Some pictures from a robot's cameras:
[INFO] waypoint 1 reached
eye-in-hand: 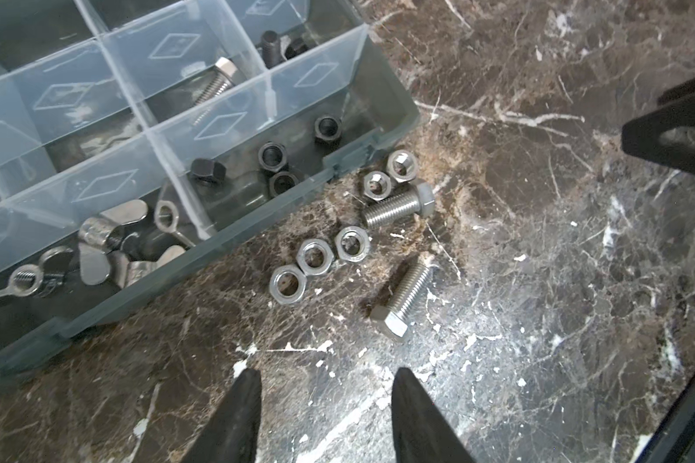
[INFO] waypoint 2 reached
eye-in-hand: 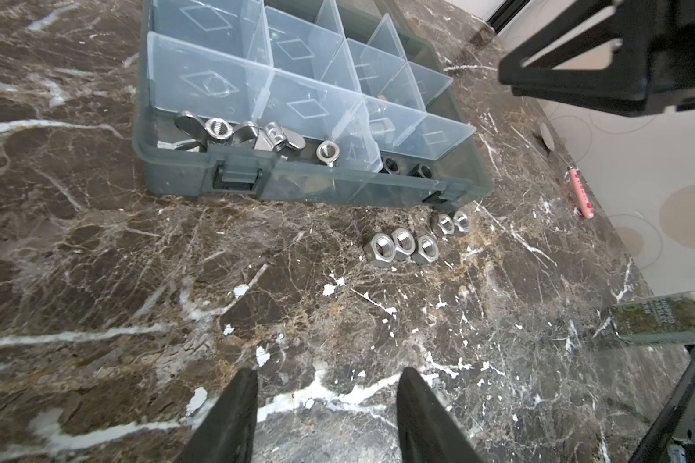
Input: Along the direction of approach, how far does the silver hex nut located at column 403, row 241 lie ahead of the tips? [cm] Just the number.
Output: 17
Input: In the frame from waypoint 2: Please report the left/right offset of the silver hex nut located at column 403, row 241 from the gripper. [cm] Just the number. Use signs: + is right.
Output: +7
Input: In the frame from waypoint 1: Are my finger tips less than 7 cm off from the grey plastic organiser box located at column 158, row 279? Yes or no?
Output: No
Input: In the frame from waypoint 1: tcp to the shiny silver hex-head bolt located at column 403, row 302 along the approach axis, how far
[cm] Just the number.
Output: 9
